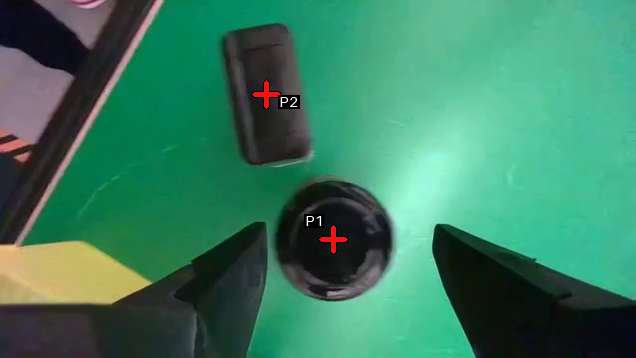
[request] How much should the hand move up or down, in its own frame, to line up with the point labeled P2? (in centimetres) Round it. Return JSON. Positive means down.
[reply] {"down_cm": -4}
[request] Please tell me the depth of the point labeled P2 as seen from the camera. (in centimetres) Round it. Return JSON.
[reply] {"estimate_cm": 14}
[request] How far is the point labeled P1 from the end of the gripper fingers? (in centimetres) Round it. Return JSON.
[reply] {"estimate_cm": 1}
